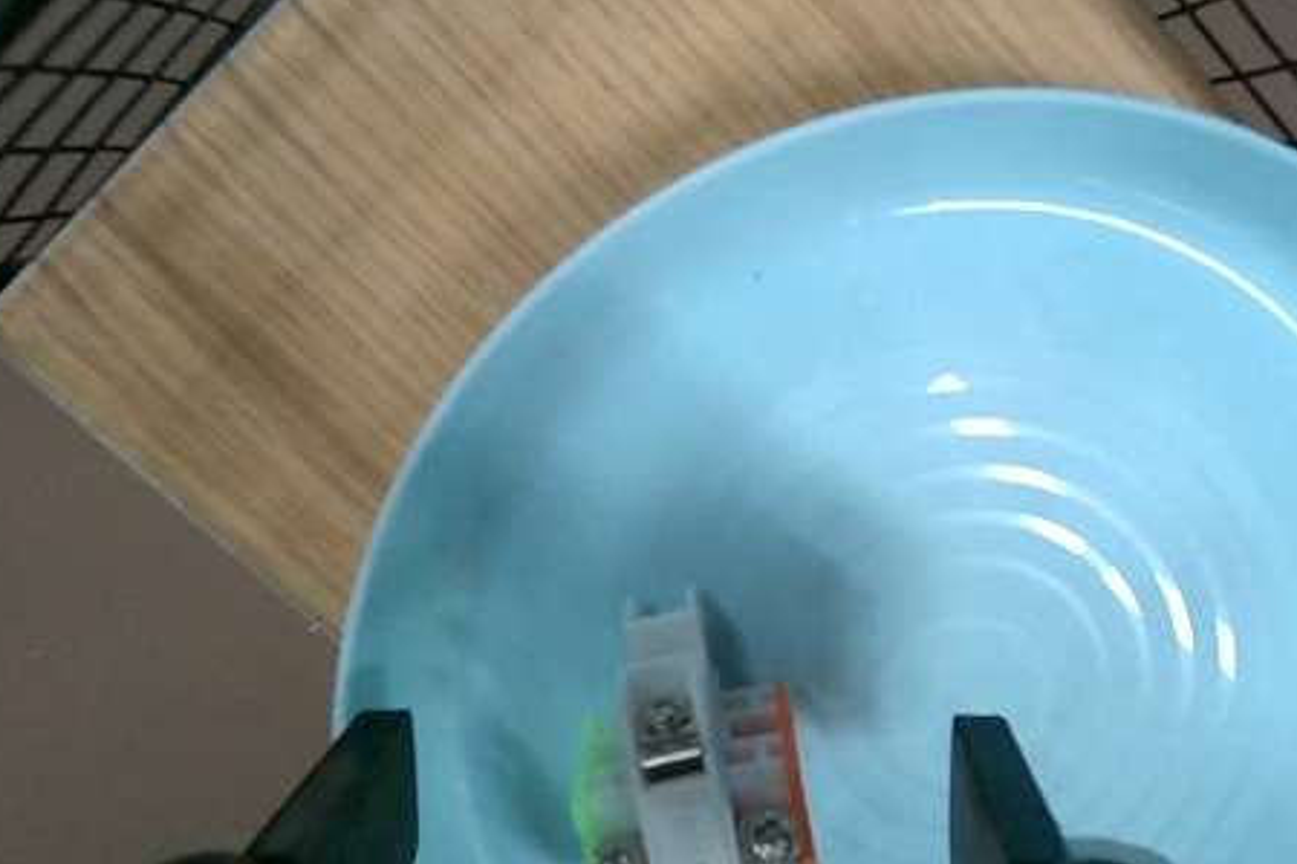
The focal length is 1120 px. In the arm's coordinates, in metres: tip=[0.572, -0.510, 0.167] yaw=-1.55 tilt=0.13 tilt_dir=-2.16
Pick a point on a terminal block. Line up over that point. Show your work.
Terminal block: pixel (700, 850)
Where the gripper would land: (681, 793)
Offset right in the image ≈ 0.001 m
Offset up in the image ≈ 0.006 m, ignoring height (the point only appears below the landing spot because of the viewpoint)
Image right, in the arm's axes = (cos(yaw), sin(yaw)) = (cos(-1.55), sin(-1.55)) = (0.021, -1.000)
Image up, in the arm's axes = (-sin(yaw), cos(yaw)) = (1.000, 0.021)
Move = offset right × image right + offset up × image up = 0.001 × (0.021, -1.000) + 0.006 × (1.000, 0.021) = (0.006, -0.001) m
Target = tip + move = (0.572, -0.510) + (0.006, -0.001) = (0.578, -0.511) m
Distance to move = √(0.006² + (-0.001)²) = 0.006 m
Lined up to begin with (within 0.02 m)? 0.006 < 0.02, so yes
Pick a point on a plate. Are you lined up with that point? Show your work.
Plate: pixel (1119, 478)
Where the gripper would land: (681, 793)
Offset right in the image ≈ 0.069 m
Offset up in the image ≈ 0.043 m
Image right, in the arm's axes = (cos(yaw), sin(yaw)) = (cos(-1.55), sin(-1.55)) = (0.021, -1.000)
Image up, in the arm's axes = (-sin(yaw), cos(yaw)) = (1.000, 0.021)
Move = offset right × image right + offset up × image up = 0.069 × (0.021, -1.000) + 0.043 × (1.000, 0.021) = (0.044, -0.068) m
Target = tip + move = (0.572, -0.510) + (0.044, -0.068) = (0.616, -0.578) m
Distance to move = √(0.044² + (-0.068)²) = 0.081 m
Lined up (within 0.02 m)? 0.081 ≥ 0.02, so no
